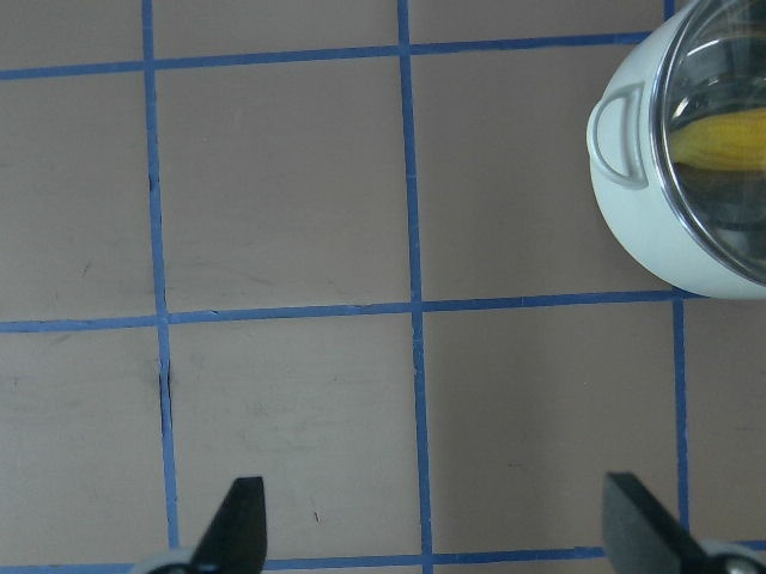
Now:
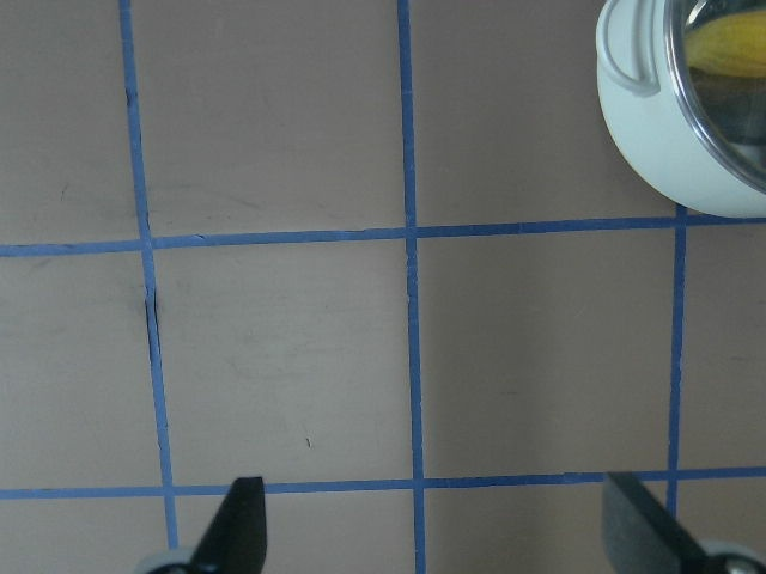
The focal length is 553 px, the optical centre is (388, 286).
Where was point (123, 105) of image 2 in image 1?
[145, 190]
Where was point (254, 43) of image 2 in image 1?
[269, 133]
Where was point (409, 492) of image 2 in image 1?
[418, 568]
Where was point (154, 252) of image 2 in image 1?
[170, 327]
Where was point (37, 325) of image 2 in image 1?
[53, 399]
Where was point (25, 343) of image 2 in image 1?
[41, 417]
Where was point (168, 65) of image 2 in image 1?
[188, 153]
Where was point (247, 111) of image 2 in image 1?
[261, 195]
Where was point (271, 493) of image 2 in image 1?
[278, 569]
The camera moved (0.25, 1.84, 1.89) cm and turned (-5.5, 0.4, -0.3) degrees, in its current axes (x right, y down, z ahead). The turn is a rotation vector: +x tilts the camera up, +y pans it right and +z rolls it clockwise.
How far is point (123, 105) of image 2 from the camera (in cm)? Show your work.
Same point in image 1: (145, 190)
Lens distortion: small
Corrected for the turn = (145, 190) rotated by (5.5, -0.4, 0.3) degrees = (136, 132)
Shift in y = 132 - 105 = 27 px
Pixels from centre = 132 - 286 = -154 px
Depth = (focal length * move down - pixels from centre * move ahead) / shift = (553 * 1.84 - (-154) * 1.89) / 27 = (1017.52 - (-291.06)) / 27 = 1308.58 / 27 = 48.5 cm
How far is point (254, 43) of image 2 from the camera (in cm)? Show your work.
Same point in image 1: (269, 133)
Lens distortion: small
Corrected for the turn = (269, 133) rotated by (5.5, -0.4, 0.3) degrees = (262, 73)
Shift in y = 73 - 43 = 30 px
Pixels from centre = 73 - 286 = -213 px
Depth = (focal length * move down - pixels from centre * move ahead) / shift = (553 * 1.84 - (-213) * 1.89) / 30 = (1017.52 - (-402.57)) / 30 = 1420.09 / 30 = 47.3 cm
